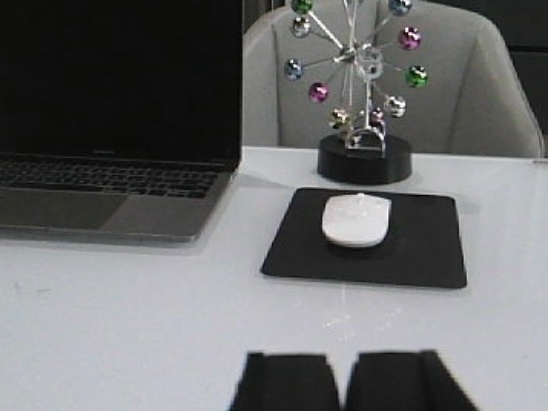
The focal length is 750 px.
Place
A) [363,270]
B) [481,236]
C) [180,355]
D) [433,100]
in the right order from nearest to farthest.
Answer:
1. [180,355]
2. [363,270]
3. [481,236]
4. [433,100]

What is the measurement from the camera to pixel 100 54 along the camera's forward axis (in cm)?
83.7

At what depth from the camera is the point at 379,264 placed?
613 millimetres

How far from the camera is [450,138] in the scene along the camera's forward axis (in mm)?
1024

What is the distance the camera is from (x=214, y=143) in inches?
33.05

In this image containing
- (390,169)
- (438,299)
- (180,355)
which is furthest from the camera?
(390,169)

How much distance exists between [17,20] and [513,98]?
592mm

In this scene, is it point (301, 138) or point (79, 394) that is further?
point (301, 138)

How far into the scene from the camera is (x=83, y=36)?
835mm

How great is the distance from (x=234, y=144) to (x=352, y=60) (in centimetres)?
15.8

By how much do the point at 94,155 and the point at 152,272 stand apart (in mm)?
288

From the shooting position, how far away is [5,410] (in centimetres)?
44.4

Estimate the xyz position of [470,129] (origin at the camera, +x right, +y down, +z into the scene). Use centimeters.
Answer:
(26.0, -10.1, 98.6)

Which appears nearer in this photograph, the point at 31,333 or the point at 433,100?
the point at 31,333

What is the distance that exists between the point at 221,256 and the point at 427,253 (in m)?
0.173

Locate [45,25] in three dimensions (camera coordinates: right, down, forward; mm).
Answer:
(-244, -194, 838)

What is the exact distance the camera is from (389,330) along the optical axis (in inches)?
20.53

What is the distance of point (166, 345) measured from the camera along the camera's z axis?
50.5 cm

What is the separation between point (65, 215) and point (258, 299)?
0.225 metres

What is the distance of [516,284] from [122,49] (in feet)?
1.607

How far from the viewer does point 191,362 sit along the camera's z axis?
19.11 inches

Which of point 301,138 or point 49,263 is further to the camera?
point 301,138

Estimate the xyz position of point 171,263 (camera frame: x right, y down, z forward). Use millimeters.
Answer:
(-83, 47, 622)
